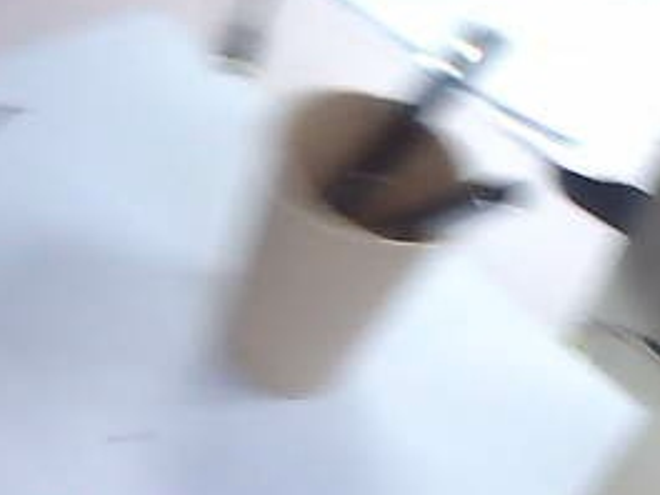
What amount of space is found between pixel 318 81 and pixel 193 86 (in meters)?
0.066

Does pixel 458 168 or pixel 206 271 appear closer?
pixel 458 168

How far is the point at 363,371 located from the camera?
0.440 meters

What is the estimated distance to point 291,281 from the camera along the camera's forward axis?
1.234 ft

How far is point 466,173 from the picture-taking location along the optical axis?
1.288ft

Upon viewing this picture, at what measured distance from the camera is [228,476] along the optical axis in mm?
392

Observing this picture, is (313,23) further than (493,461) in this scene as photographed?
Yes

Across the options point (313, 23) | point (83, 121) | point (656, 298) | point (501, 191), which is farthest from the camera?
point (656, 298)

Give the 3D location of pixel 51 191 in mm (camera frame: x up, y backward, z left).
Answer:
(22, -454, 103)

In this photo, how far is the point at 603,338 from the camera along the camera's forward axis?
1.618m

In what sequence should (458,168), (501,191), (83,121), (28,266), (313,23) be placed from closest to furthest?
(501,191)
(458,168)
(28,266)
(83,121)
(313,23)

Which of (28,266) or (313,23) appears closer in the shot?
(28,266)

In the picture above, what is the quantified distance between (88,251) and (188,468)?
9.5 centimetres

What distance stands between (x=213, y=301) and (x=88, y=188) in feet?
0.224

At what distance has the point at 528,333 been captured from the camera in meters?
0.484

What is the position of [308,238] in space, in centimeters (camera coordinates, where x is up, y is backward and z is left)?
(0.3, -36.0, 0.6)

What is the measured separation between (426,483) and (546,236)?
16.3 cm

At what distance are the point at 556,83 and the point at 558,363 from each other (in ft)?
0.693

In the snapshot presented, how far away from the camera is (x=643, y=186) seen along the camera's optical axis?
58.6 centimetres

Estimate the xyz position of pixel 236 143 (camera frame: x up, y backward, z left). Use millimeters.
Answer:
(45, -506, 40)

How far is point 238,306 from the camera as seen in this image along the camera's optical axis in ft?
1.339

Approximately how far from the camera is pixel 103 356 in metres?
0.410

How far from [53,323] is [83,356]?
0.016 m
